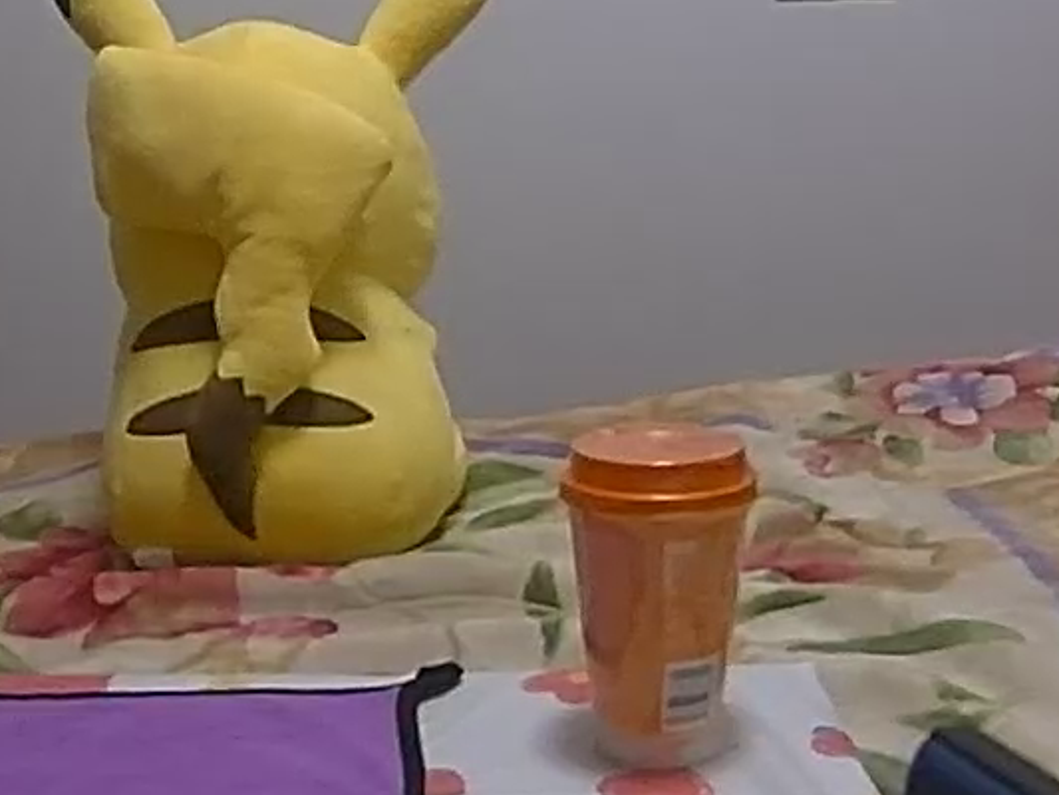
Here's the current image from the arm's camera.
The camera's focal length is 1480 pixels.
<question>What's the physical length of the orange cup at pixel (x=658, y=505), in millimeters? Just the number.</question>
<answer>142</answer>
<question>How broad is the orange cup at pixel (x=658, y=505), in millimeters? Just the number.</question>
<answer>64</answer>
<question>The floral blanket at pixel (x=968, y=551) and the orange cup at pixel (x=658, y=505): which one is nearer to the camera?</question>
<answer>orange cup</answer>
